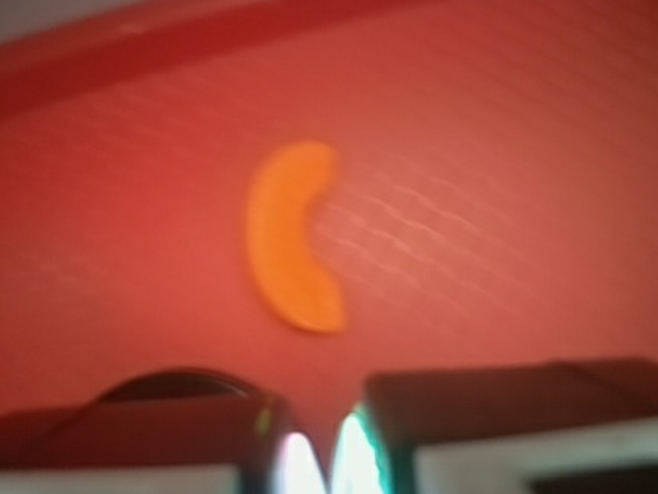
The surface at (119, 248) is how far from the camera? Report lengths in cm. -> 16.5
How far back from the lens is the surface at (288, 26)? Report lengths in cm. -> 16.8
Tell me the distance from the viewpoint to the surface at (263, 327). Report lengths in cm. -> 16.3
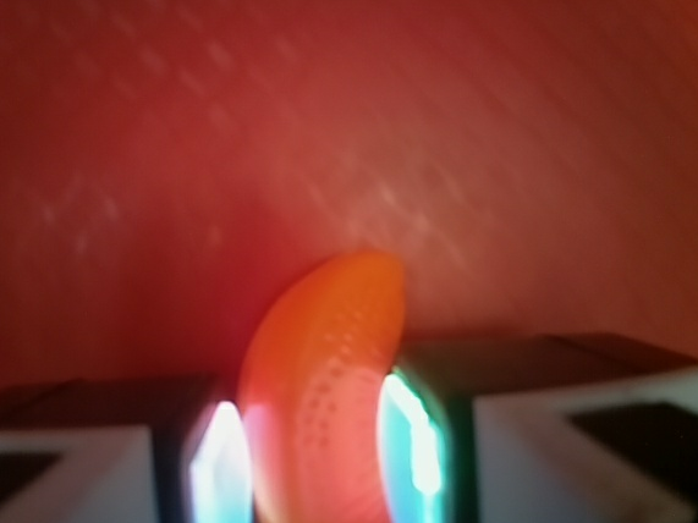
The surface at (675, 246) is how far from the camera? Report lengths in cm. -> 8.0
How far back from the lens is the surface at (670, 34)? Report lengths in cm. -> 7.8
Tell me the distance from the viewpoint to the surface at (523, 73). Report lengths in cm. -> 7.5
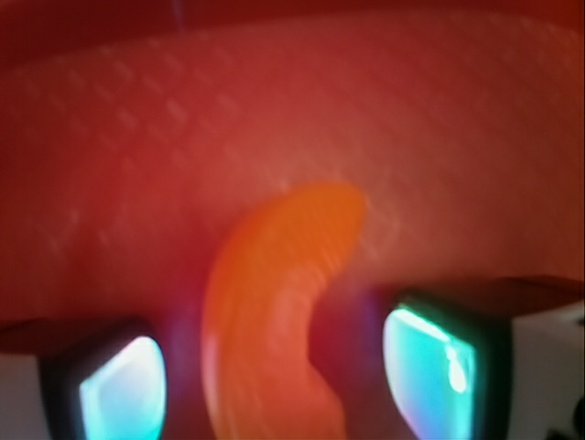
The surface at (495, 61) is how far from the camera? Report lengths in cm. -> 7.6
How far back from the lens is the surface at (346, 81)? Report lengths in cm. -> 7.6
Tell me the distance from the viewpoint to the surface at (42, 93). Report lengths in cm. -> 7.3
